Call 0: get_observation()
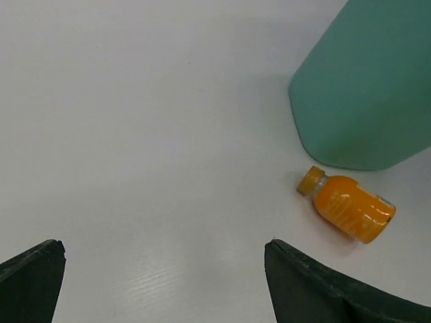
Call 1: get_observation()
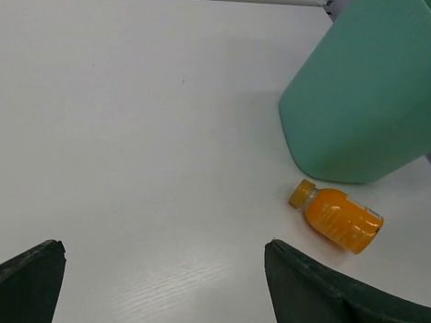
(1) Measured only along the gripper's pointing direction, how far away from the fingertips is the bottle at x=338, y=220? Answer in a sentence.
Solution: For the fingertips to be even with the bottle at x=338, y=220, the arm must advance 0.200 meters.
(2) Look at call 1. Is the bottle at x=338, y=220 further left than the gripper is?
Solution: no
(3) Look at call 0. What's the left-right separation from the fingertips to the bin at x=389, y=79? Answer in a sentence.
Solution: The lateral move that lines the hand up with the bin at x=389, y=79 is 0.244 meters to the right.
